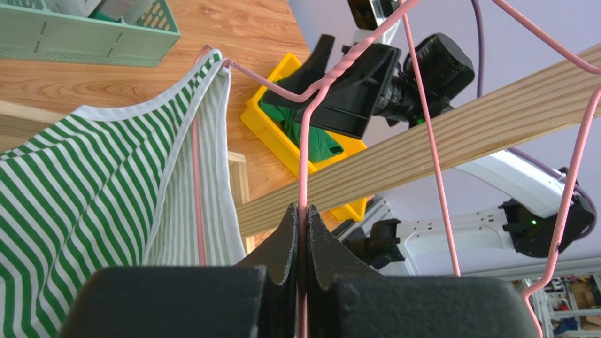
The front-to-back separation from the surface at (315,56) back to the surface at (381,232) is 10.1 inches.
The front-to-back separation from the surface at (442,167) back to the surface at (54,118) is 2.2 inches.
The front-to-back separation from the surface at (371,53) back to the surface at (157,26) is 6.3 inches.
